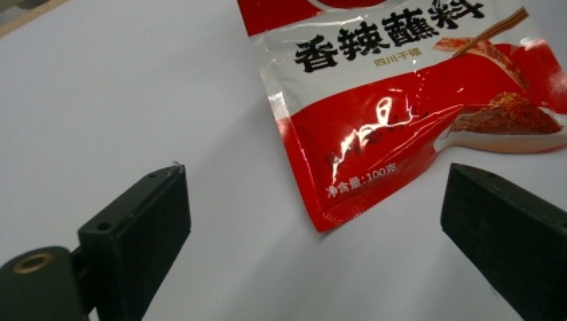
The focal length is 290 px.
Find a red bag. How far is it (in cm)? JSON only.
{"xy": [383, 98], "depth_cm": 15.7}
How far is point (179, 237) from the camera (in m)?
0.09
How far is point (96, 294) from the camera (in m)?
0.06
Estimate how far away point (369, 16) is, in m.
0.17
